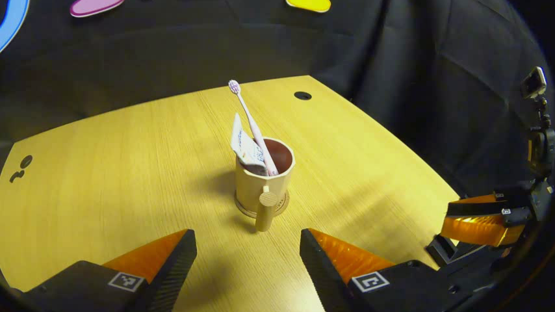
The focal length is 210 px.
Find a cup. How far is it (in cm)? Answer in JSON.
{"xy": [268, 203], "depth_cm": 21.4}
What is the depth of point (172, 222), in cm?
29.0
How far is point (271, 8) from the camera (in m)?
0.41
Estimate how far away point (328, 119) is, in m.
0.52
